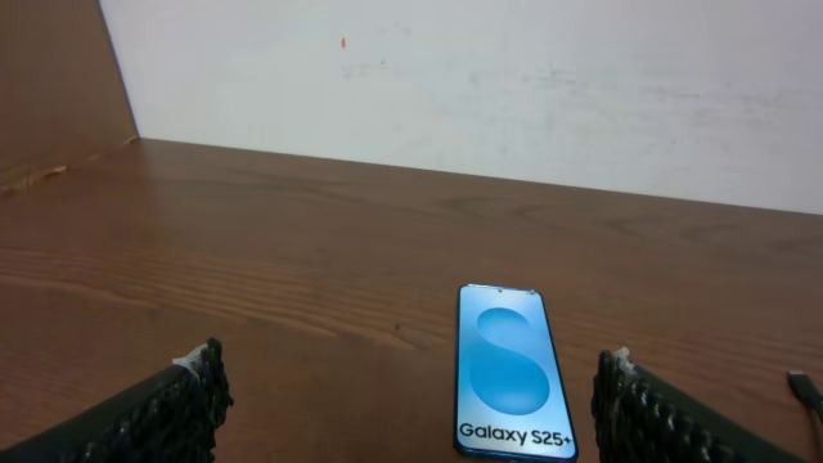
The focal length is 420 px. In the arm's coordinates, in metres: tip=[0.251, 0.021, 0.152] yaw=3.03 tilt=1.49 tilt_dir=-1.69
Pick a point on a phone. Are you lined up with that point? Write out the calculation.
Phone: pixel (512, 418)
Spot straight below the gripper: below the picture
Gap right in the picture ≈ 0.070 m
Gap up in the picture ≈ 0.102 m
Picture right, in the arm's axes = (cos(yaw), sin(yaw)) = (cos(3.03), sin(3.03)) = (-0.994, 0.111)
Picture up, in the arm's axes = (-sin(yaw), cos(yaw)) = (-0.111, -0.994)
Move = gap right × picture right + gap up × picture up = 0.070 × (-0.994, 0.111) + 0.102 × (-0.111, -0.994) = (-0.081, -0.094) m
Target = tip + move = (0.251, 0.021) + (-0.081, -0.094) = (0.170, -0.073) m
Length of the move = √((-0.081)² + (-0.094)²) = 0.124 m
Lined up (within 0.02 m)? 0.124 ≥ 0.02, so no
